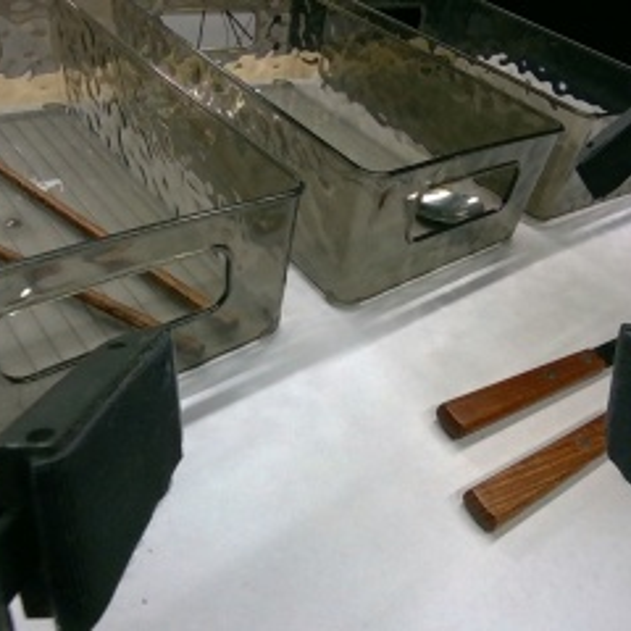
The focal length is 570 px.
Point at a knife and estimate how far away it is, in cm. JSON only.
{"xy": [482, 406], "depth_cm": 24.0}
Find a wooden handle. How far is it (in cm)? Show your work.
Position in the image: (521, 482)
Opposite edges: (531, 454), (552, 490)
Apparent span = √((552 − 531)² + (490 − 454)²) = 42 px
True span ≈ 1.5 cm
Distance = focal length × true span ÷ apparent span = 570 × 1.5 ÷ 42 = 20.4 cm
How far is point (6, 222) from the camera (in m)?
0.285
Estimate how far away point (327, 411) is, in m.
0.235
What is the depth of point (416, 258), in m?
0.298
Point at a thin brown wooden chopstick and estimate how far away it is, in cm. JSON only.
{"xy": [193, 295], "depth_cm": 26.5}
